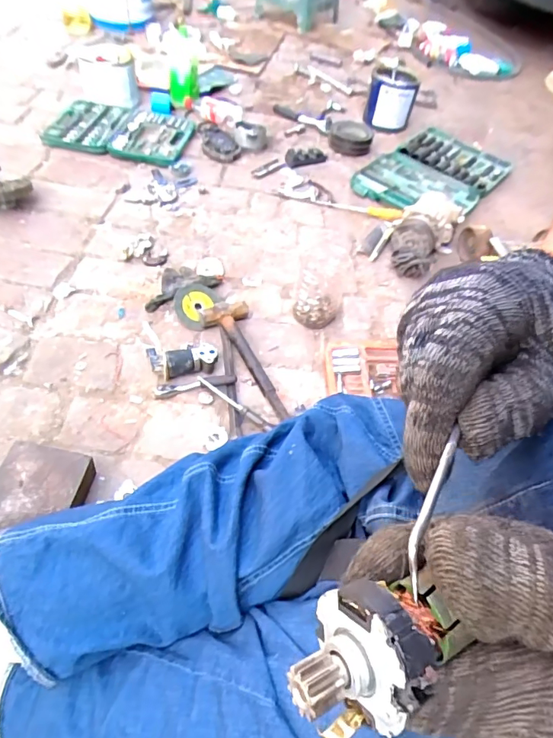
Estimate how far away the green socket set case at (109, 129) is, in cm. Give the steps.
Opposite edges: (55, 120), (188, 144)
Actual span ≈ 38.2 cm
Span in the image = √((188 − 55)² + (144 − 120)²) = 135 px
Focal length ≈ 470 px
Depth = focal length × actual span / span in the image = 470 × 38.2 / 135 = 133.0 cm
